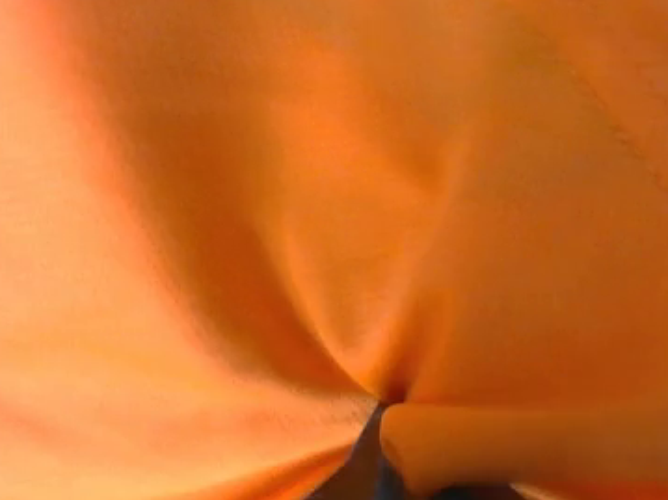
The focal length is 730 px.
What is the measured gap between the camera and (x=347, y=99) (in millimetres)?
108

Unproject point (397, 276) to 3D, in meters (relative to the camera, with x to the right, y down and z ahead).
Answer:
(0.010, 0.004, 0.115)

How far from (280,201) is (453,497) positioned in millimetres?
52

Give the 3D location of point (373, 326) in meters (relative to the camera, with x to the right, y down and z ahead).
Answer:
(0.007, 0.013, 0.120)

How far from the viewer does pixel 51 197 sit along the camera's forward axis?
0.12 meters

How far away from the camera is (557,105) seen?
10.0cm

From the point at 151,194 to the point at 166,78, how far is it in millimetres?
18

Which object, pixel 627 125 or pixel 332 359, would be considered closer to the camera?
pixel 627 125

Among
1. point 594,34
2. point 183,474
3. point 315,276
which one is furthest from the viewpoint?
point 183,474

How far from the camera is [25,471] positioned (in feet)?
0.51

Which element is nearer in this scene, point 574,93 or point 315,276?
point 574,93

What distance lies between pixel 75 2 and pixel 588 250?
0.261 feet

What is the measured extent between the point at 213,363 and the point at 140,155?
37 millimetres

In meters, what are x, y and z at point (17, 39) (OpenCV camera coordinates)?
(-0.044, -0.029, 0.112)

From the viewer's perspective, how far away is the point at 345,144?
4.35 inches

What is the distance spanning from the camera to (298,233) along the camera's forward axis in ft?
0.39

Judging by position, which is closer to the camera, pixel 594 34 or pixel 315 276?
pixel 594 34

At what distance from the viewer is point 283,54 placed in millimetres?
107

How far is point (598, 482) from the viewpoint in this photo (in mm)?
105

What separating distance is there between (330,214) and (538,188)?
3.2 cm

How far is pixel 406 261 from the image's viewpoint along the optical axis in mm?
113

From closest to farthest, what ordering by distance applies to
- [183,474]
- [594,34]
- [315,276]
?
1. [594,34]
2. [315,276]
3. [183,474]

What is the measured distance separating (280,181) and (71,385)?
2.31 inches
